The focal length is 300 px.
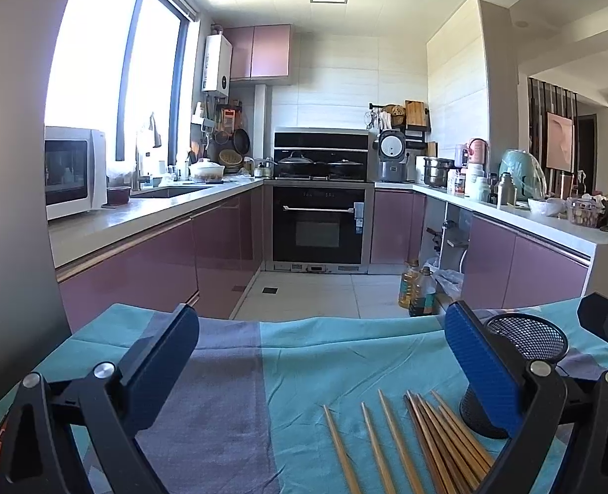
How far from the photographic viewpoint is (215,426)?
0.220 metres

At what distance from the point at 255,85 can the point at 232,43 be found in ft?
1.639

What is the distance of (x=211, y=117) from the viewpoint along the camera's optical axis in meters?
2.427

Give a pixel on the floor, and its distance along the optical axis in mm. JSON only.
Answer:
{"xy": [312, 293], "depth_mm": 2265}

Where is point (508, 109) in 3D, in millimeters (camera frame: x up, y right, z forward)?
(864, 1325, 1495)

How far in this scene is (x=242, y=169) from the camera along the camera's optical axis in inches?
108.06

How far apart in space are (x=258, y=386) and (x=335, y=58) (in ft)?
10.065

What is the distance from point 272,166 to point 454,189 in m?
1.632

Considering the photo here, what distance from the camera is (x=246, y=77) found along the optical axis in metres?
2.445

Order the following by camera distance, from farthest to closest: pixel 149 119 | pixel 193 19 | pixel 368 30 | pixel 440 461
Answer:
pixel 368 30 > pixel 193 19 > pixel 149 119 > pixel 440 461

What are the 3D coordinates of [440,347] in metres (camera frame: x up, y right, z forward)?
(-0.128, 0.167, 0.339)

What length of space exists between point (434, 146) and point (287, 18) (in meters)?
1.821

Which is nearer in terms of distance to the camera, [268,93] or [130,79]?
[130,79]

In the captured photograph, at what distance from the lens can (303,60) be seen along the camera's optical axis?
2.614 metres

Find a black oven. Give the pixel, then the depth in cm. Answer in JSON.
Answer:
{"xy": [320, 224], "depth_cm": 250.6}

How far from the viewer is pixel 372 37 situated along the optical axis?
8.179 ft

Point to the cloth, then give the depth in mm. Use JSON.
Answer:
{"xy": [317, 360], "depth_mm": 322}

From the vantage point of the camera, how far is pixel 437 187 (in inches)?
82.20

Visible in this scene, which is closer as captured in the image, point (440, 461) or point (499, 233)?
point (440, 461)

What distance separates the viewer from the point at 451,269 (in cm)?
172.0
